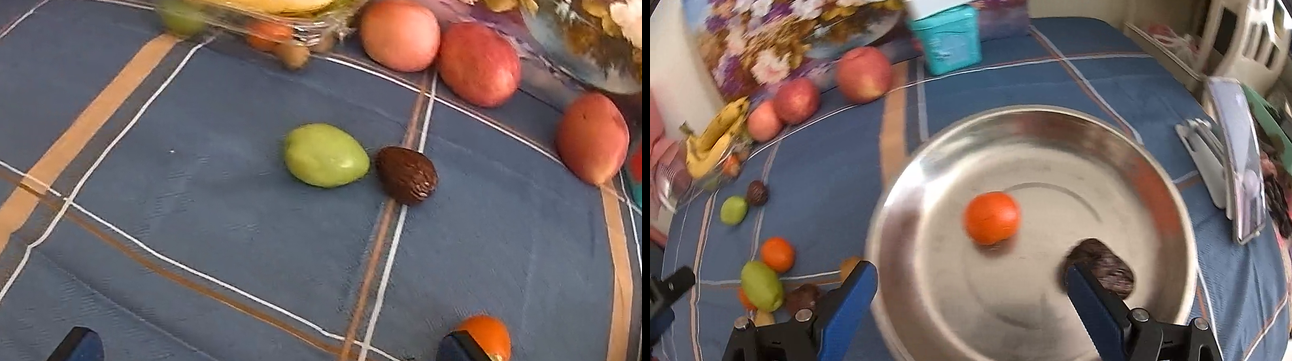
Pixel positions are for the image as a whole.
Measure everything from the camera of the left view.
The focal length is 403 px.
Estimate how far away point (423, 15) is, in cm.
29.0
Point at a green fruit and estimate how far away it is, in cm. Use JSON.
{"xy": [325, 154], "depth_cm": 23.5}
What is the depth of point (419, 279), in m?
0.23
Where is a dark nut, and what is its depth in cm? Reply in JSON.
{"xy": [405, 174], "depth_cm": 24.0}
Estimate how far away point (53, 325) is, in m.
0.19
